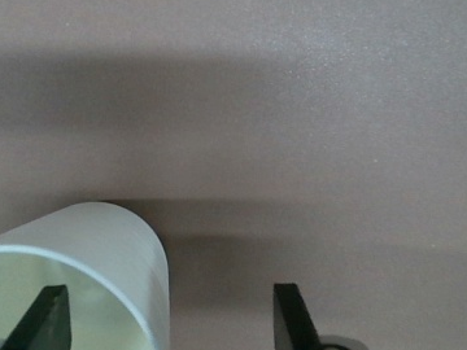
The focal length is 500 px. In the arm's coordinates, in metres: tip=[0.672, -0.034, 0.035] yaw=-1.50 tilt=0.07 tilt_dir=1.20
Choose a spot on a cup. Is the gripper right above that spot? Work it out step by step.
Cup: pixel (97, 249)
Going straight down, the gripper lands at: (169, 305)
Gap right in the image ≈ -0.016 m
Gap up in the image ≈ 0.028 m
Image right, in the arm's axes = (cos(yaw), sin(yaw)) = (cos(-1.50), sin(-1.50)) = (0.071, -0.997)
Image up, in the arm's axes = (-sin(yaw), cos(yaw)) = (0.997, 0.071)
Move = gap right * image right + gap up * image up = -0.016 * (0.071, -0.997) + 0.028 * (0.997, 0.071) = (0.027, 0.018) m
Goal = tip + move = (0.672, -0.034) + (0.027, 0.018) = (0.699, -0.016) m
Distance to move = sqrt(0.027^2 + 0.018^2) = 0.032 m
Lined up (within 0.02 m)? 0.032 >= 0.02, so no
